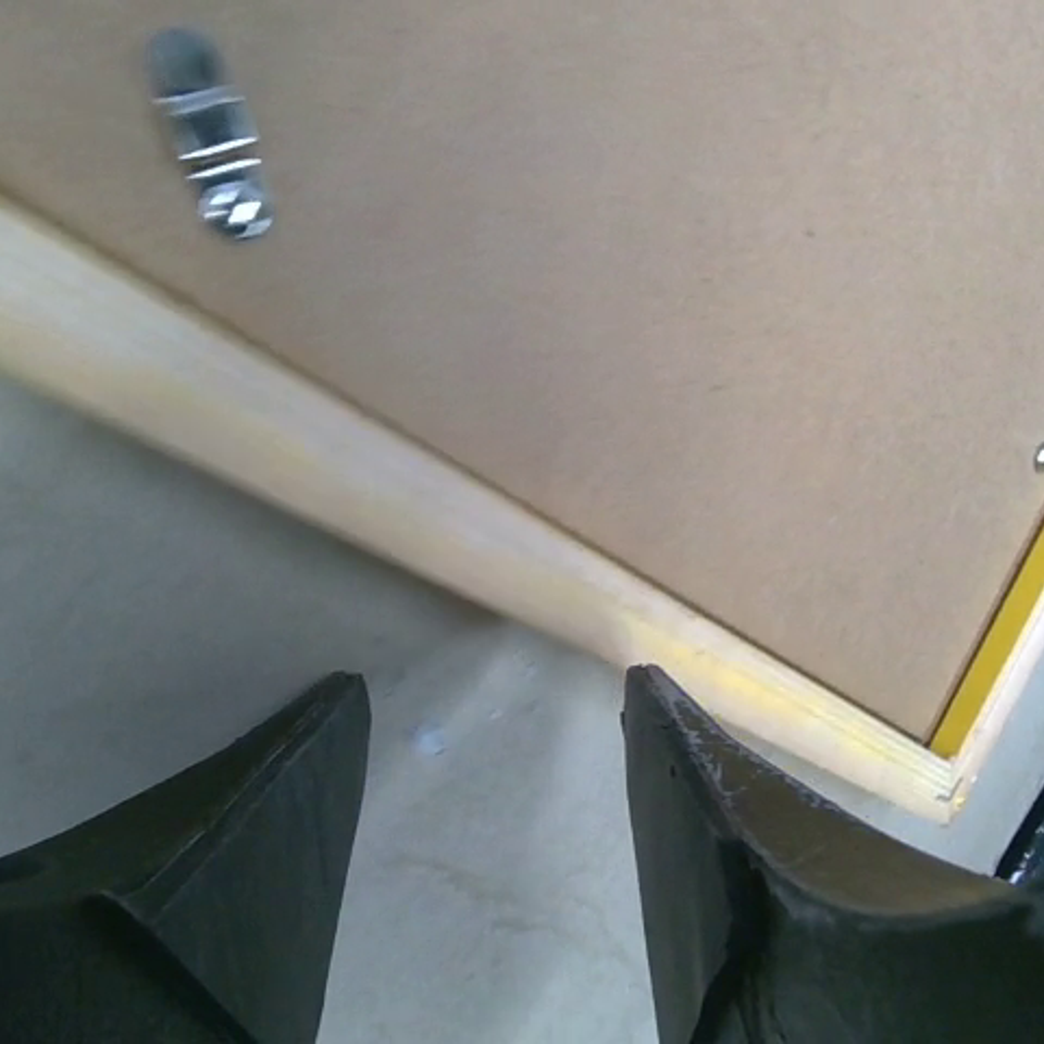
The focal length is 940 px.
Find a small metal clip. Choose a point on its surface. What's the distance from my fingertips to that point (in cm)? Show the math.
Where the fingertips would meet: at (495, 689), depth: about 14.8 cm
Small metal clip: at (201, 103), depth: about 11.5 cm
Ahead = object depth - fingertip depth = 11.5 - 14.8 = -3.3 cm
Right of the fingertips: about -3.5 cm
Down from the fingertips: about -7.8 cm
Distance = sqrt(ahead^2 + right^2 + down^2) = sqrt((-3.3)^2 + (-3.5)^2 + (-7.8)^2) = 9.2 cm
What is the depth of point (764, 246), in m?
0.164
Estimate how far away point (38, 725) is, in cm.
12.5
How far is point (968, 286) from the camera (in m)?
0.197
